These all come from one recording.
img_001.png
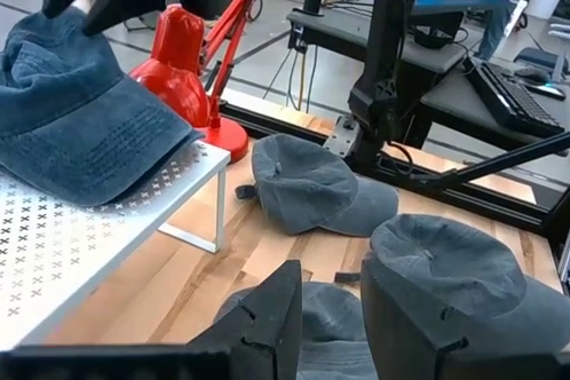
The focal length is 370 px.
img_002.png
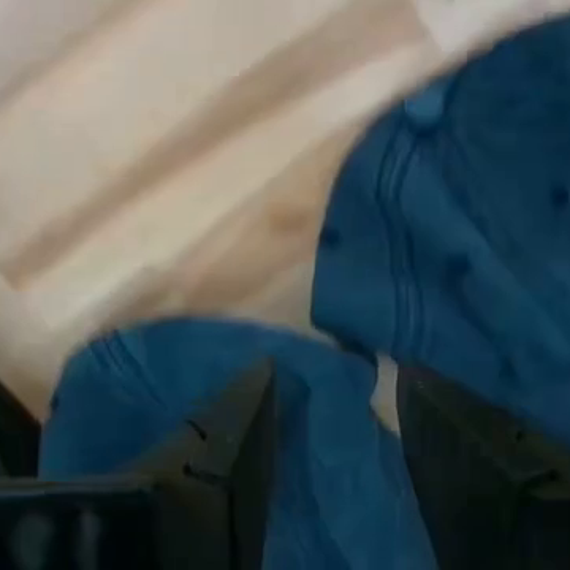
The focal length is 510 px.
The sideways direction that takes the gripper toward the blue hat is right.
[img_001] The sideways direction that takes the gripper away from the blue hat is right.
